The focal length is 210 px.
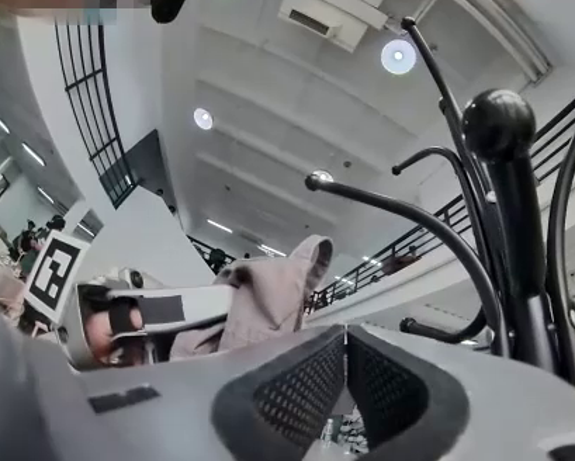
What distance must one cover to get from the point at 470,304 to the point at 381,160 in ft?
12.73

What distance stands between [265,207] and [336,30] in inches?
232.94

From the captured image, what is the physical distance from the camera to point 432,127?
11.479 feet

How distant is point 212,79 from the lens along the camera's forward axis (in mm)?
4669

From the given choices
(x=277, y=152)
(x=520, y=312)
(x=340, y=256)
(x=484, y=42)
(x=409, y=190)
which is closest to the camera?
(x=520, y=312)

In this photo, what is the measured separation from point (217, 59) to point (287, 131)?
246.2 centimetres

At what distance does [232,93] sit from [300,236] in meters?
5.45

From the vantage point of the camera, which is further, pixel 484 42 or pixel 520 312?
pixel 484 42

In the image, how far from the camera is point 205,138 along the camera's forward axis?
6.17 meters

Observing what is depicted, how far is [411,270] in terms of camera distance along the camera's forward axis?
2479 mm

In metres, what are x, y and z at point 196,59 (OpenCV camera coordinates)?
(-2.466, -4.051, 4.350)

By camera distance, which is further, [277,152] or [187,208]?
[187,208]

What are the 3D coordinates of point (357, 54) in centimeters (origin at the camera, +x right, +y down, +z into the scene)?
(114.7, -338.0, 314.6)

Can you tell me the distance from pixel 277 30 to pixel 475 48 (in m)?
3.74

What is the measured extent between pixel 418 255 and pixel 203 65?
6.31 m

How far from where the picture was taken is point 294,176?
625.6 centimetres

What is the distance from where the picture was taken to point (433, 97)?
10.029 ft

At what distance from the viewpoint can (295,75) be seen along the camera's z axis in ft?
13.16

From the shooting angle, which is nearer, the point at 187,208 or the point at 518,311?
the point at 518,311

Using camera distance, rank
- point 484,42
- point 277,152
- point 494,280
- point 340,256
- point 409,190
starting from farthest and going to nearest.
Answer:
point 340,256 > point 277,152 > point 409,190 > point 484,42 > point 494,280

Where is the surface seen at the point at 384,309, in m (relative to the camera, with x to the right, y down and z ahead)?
(1.430, 1.247, 2.905)

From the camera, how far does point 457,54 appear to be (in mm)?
2149

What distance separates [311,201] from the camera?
22.227 ft
